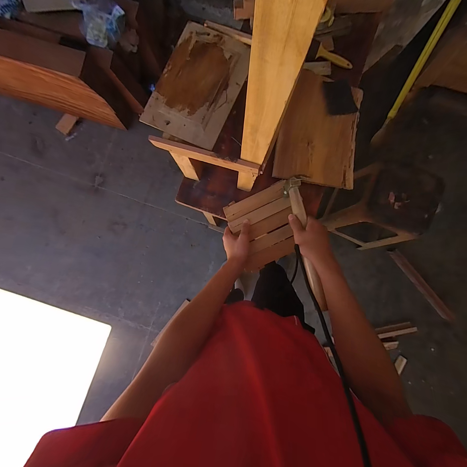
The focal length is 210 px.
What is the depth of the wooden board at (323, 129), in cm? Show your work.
Edge pixels: (321, 76), (306, 182)
Real span ≈ 30.4 cm
Span in the image = sqrt((321 - 306)^2 + (182 - 76)^2) = 107 px
Distance from the camera = focal length * real span / span in the image = 210 * 30.4 / 107 = 59.7 cm
